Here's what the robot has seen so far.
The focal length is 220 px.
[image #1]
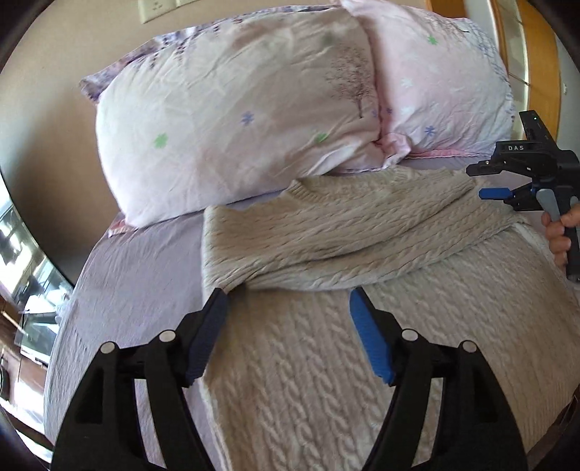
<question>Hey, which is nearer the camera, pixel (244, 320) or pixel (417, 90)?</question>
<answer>pixel (244, 320)</answer>
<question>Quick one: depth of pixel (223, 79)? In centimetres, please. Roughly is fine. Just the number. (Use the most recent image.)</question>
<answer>25</answer>
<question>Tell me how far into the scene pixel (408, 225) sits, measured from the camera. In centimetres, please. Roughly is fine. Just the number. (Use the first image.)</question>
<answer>25</answer>
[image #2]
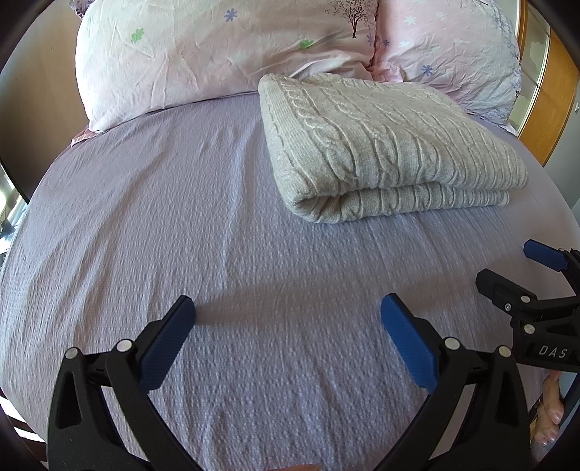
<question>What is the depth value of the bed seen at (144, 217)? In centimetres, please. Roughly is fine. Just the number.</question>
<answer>15</answer>
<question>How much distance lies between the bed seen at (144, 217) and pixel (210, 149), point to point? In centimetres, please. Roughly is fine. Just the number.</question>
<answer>9</answer>
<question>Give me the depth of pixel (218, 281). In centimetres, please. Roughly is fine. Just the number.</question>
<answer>12</answer>
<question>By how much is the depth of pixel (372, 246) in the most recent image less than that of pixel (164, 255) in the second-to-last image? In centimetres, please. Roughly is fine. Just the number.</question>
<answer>16</answer>
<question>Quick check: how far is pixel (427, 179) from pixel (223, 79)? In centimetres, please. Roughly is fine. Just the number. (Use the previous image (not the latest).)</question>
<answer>36</answer>
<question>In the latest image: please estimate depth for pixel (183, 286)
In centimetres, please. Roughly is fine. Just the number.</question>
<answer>12</answer>
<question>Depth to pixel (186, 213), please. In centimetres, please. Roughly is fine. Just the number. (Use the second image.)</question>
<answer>15</answer>
